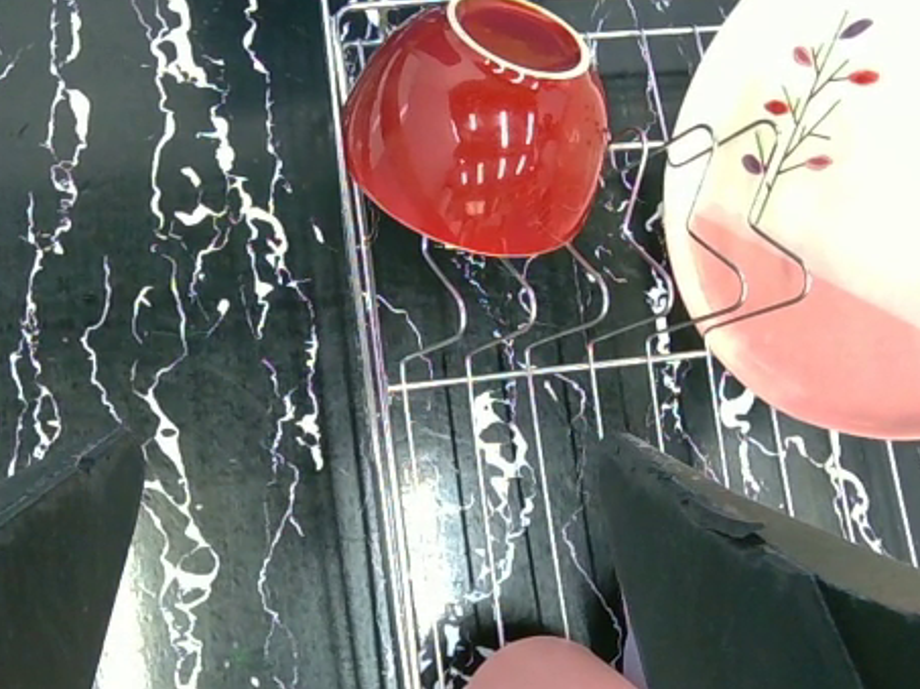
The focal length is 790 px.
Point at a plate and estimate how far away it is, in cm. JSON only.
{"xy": [870, 64], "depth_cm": 31.0}
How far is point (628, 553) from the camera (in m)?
0.134
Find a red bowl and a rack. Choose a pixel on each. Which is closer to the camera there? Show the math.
Red bowl: pixel (476, 127), depth: about 29.0 cm
Rack: pixel (498, 364), depth: about 39.7 cm
Compare the depths: 29.0 < 39.7
Closer: red bowl
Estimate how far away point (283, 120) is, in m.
0.403
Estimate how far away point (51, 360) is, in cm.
37.1
